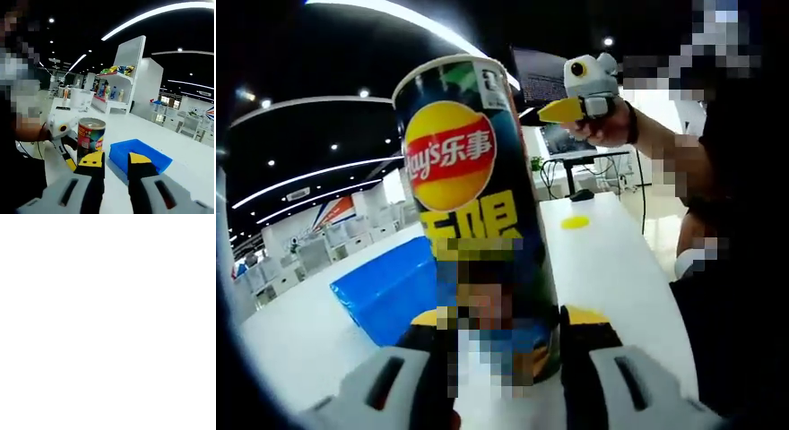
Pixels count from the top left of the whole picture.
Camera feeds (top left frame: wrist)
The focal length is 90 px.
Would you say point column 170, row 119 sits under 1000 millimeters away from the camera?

No

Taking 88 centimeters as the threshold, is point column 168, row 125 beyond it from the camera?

Yes

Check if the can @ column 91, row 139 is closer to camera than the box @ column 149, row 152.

Yes

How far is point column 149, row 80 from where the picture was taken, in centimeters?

Approx. 289.2 centimeters

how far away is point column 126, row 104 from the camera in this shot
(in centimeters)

Approx. 132.6 centimeters

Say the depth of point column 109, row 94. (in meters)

Approx. 1.581 meters

